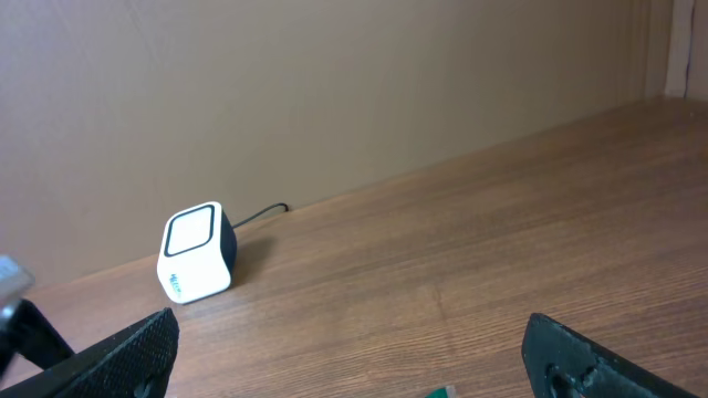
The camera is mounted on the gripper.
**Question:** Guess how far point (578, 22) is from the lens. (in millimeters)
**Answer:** about 537 mm

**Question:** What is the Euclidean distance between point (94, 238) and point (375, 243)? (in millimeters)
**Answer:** about 528 mm

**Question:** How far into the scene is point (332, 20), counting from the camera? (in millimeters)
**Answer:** about 516 mm

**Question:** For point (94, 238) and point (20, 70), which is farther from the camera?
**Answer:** point (94, 238)

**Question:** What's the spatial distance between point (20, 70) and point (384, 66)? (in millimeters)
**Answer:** about 534 mm

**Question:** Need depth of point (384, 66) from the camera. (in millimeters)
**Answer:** about 548 mm

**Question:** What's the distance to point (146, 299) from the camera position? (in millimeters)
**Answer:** about 528 mm

